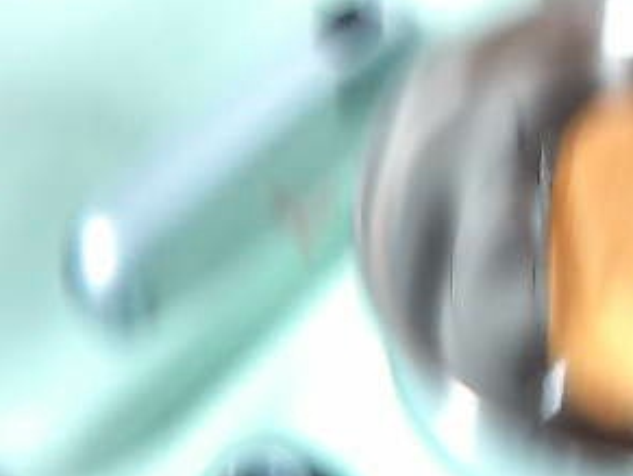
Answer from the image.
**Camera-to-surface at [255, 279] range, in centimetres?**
31.3 cm

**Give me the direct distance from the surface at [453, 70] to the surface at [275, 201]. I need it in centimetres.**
7.4 cm

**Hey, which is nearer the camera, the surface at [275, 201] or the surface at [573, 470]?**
The surface at [573, 470]

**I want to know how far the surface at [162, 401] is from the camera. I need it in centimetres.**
31.1 cm

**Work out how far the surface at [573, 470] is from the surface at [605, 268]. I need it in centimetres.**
5.6 cm

